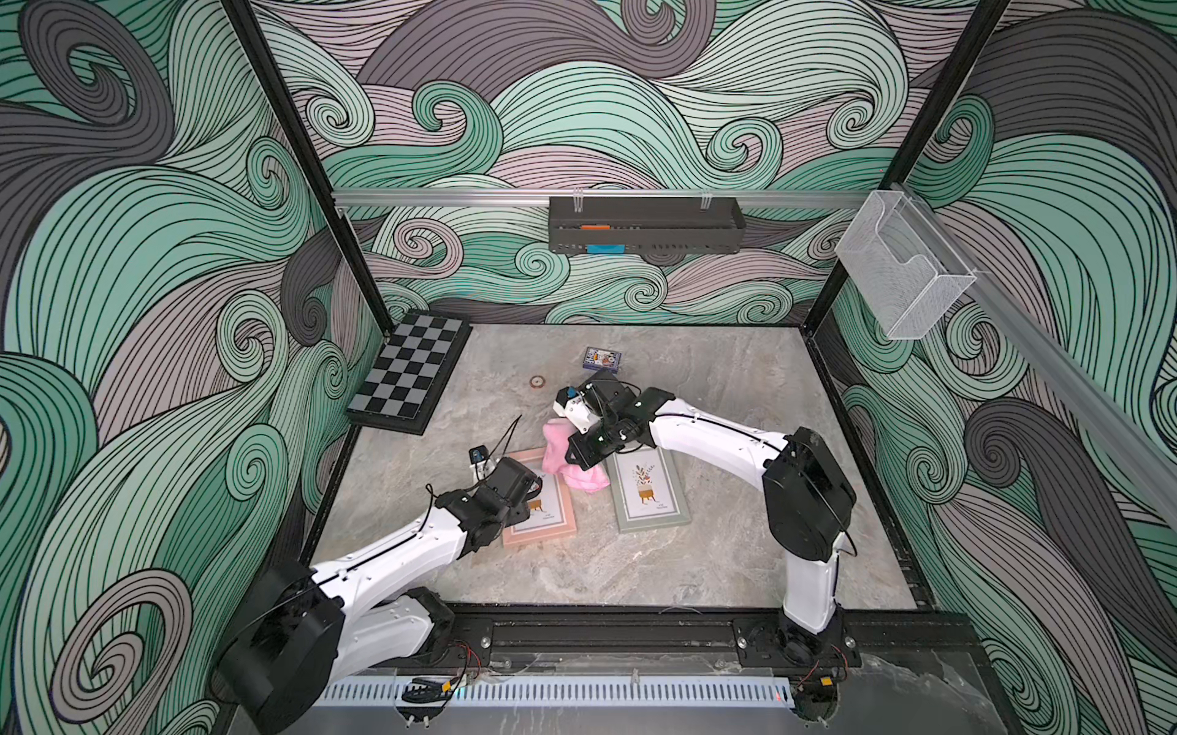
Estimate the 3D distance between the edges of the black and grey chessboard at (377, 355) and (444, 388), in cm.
20.5
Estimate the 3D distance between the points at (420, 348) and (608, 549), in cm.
67.9
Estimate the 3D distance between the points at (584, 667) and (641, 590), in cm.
15.6
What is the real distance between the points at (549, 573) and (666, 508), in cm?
26.0
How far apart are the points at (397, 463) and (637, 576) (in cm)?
55.2
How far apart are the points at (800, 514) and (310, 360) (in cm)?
93.2
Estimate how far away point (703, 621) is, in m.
0.78
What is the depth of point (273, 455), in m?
0.82
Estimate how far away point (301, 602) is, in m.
0.45
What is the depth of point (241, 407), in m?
0.74
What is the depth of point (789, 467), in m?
0.49
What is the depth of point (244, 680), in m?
0.41
